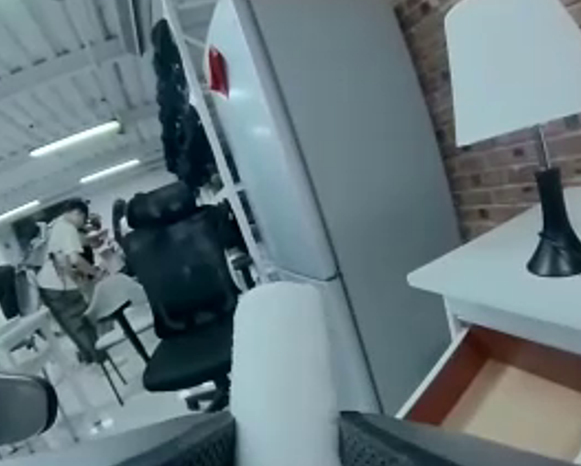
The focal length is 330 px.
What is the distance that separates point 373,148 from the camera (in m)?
0.951

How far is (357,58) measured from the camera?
93.1 cm

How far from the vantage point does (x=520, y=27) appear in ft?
0.954

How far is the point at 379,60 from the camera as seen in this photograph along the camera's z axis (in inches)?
37.85

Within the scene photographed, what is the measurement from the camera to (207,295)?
1.616m

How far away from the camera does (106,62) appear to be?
273.6cm

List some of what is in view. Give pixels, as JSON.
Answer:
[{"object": "small white cylinder", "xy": [282, 368]}]

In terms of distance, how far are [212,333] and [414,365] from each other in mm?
887

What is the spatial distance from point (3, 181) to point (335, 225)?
4.575 meters

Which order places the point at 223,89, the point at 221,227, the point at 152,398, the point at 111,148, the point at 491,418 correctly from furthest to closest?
1. the point at 111,148
2. the point at 152,398
3. the point at 221,227
4. the point at 223,89
5. the point at 491,418

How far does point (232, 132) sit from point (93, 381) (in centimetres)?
238.9

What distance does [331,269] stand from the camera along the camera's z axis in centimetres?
90.6

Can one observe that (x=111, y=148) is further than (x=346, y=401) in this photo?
Yes

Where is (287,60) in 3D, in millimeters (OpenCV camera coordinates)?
(-10, -469, 852)

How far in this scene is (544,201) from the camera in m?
0.380

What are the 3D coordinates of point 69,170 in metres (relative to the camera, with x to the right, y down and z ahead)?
(-2.759, -0.803, 3.726)

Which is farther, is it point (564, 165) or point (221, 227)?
point (221, 227)

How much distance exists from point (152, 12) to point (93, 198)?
2451 millimetres
